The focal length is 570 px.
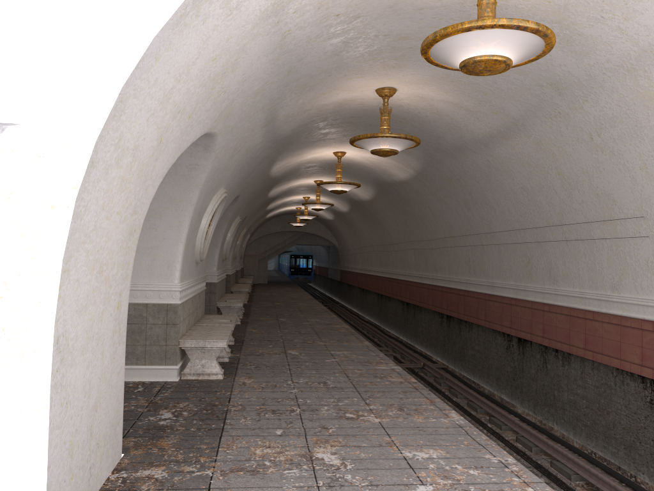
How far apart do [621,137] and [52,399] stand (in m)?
6.05

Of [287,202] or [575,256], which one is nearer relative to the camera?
[575,256]

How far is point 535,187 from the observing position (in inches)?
337

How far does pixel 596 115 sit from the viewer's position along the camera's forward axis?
20.7 feet

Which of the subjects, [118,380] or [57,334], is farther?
[118,380]

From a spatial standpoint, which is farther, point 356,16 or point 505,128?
point 505,128

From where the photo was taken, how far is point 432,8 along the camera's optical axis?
5.40 m

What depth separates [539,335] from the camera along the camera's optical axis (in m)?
9.29

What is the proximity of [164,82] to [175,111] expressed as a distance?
1.88ft

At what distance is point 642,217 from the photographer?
6.51 meters

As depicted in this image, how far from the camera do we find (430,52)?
14.7ft

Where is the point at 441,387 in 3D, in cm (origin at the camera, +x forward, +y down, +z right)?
(1177, 295, 237)

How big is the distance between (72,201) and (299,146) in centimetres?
690

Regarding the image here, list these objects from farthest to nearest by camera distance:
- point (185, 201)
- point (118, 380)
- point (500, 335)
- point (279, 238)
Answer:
1. point (279, 238)
2. point (500, 335)
3. point (185, 201)
4. point (118, 380)

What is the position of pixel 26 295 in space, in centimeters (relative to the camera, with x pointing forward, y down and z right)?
(443, 39, -235)

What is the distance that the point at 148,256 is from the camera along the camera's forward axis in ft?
23.5

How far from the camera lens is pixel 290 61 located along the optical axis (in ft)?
18.6

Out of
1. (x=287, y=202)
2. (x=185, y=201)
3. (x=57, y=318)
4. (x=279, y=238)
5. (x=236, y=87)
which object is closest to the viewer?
(x=57, y=318)

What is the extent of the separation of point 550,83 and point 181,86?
172 inches

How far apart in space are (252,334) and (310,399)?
5367mm

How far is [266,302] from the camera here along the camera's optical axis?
19.7 m

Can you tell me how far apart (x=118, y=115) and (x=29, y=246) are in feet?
6.51

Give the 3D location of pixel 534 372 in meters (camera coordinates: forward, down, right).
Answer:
(9.63, 2.16, 3.53)
